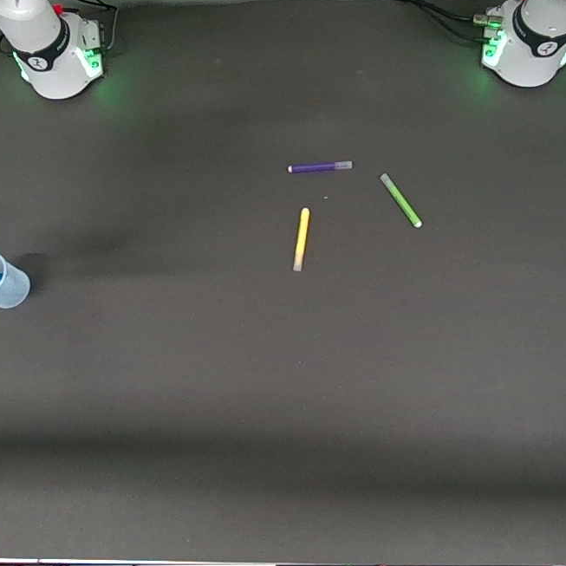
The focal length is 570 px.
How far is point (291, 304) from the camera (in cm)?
108.1
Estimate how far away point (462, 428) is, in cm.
98.8
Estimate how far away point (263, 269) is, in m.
1.109
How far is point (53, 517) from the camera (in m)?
0.964
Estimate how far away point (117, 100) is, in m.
1.261
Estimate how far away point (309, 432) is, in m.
0.999
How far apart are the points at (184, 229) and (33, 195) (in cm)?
33.4
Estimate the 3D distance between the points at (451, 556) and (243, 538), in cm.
34.2
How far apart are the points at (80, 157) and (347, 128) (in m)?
0.575
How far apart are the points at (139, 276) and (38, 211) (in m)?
0.268
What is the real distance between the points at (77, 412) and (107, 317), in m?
0.180
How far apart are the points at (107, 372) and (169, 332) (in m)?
0.134
